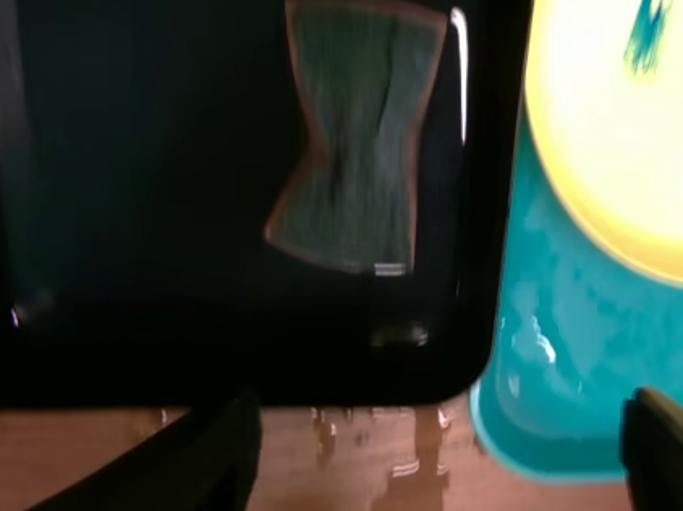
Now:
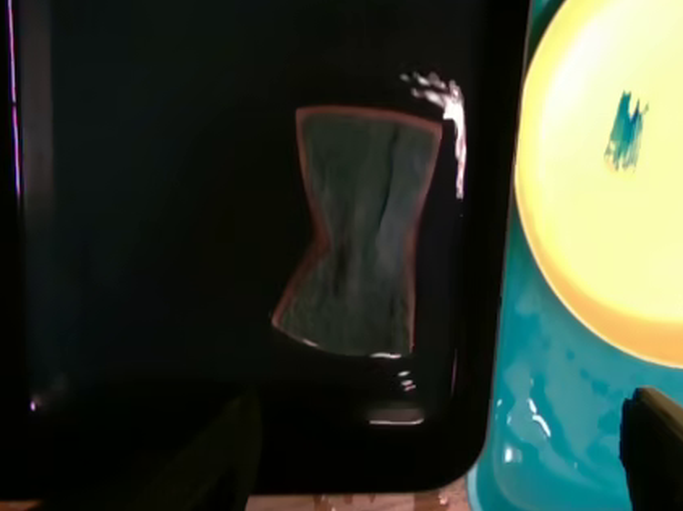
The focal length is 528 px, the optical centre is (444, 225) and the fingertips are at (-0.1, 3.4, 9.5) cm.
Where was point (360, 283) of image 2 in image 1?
[358, 190]
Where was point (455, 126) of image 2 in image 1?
[460, 19]
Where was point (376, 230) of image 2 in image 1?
[374, 133]
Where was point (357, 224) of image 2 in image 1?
[354, 126]
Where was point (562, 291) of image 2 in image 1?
[574, 207]
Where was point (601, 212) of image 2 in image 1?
[617, 122]
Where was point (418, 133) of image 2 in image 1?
[420, 25]
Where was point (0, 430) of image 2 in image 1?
out of view
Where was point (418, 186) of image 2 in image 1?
[420, 86]
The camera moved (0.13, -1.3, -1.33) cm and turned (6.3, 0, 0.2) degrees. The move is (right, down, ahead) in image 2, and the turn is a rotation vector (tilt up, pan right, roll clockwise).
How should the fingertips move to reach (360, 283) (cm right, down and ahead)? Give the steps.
Match in image 1: (358, 190)
Lens distortion: small
Corrected for the turn = (358, 190) rotated by (-6.3, 0, -0.2) degrees = (358, 248)
Parallax in y = 248 - 283 = -35 px
Pixels from centre = 248 - 225 = 23 px
Depth = (focal length · move down - pixels from centre · move ahead) / parallax = (528 · (-1.3) - 23 · (-1.33)) / (-35) = (-686.4 - (-30.59)) / (-35) = -655.81 / (-35) = 18.7 cm
Right of the camera = (x - centre x) · depth / focal length = (360 - 444) · 18.7 / 528 = -3.0 cm
Down from the camera = (y - centre y) · depth / focal length = (283 - 225) · 18.7 / 528 = 2.1 cm
From the fingertips = (right, down, depth) - fingertips = (-3.0, 2.1, 18.7) - (-0.1, 3.4, 9.5) = (-2.9, -1.3, 9.2) cm
Between the fingers? no
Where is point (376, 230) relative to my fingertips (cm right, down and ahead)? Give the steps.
Match in image 1: (374, 133)
Lens distortion: small
Corrected for the turn = (374, 133) rotated by (-6.3, 0, -0.2) degrees = (375, 192)
Parallax in y = 192 - 230 = -38 px
Pixels from centre = 192 - 225 = -33 px
Depth = (focal length · move down - pixels from centre · move ahead) / parallax = (528 · (-1.3) - (-33) · (-1.33)) / (-38) = (-686.4 - 43.89) / (-38) = -730.29 / (-38) = 19.2 cm
Right of the camera = (x - centre x) · depth / focal length = (376 - 444) · 19.2 / 528 = -2.5 cm
Down from the camera = (y - centre y) · depth / focal length = (230 - 225) · 19.2 / 528 = 0.2 cm
From the fingertips = (right, down, depth) - fingertips = (-2.5, 0.2, 19.2) - (-0.1, 3.4, 9.5) = (-2.4, -3.2, 9.7) cm
Between the fingers? no
